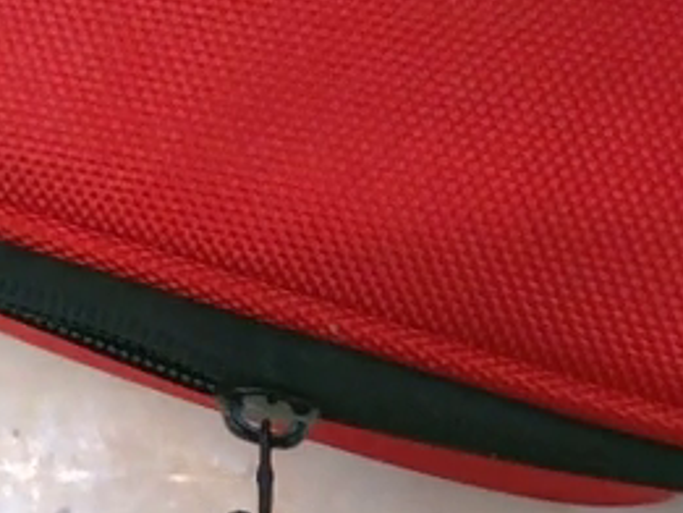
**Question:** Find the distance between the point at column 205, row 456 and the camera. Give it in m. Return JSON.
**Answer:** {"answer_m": 0.229}

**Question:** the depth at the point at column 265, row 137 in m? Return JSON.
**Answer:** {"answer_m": 0.136}

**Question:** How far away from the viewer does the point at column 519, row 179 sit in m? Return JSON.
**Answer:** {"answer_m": 0.136}

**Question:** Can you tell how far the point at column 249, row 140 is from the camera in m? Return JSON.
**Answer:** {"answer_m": 0.136}

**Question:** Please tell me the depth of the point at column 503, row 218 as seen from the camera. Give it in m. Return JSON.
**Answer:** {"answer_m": 0.135}

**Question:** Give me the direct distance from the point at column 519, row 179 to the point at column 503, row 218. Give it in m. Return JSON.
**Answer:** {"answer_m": 0.005}

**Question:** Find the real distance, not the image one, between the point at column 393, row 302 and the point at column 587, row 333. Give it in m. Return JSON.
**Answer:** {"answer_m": 0.023}

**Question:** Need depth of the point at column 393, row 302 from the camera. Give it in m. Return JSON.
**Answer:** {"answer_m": 0.134}

